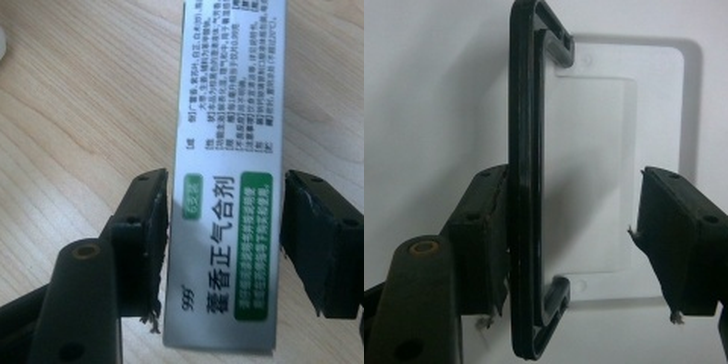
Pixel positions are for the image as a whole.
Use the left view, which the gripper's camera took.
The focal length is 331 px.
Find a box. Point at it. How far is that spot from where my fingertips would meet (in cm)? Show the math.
Where the fingertips would meet: at (219, 200), depth ≈ 11.2 cm
Box: at (229, 114), depth ≈ 8.4 cm
Forward = object depth - fingertip depth = 8.4 - 11.2 = -2.8 cm
Right of the fingertips ≈ 0.0 cm
Down from the fingertips ≈ -2.4 cm
Distance = √(forward² + right² + down²) = √((-2.8)² + 0.0² + (-2.4)²) = 3.7 cm
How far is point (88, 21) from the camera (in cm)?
18.9
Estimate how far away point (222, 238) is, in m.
0.08
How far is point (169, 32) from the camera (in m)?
0.19
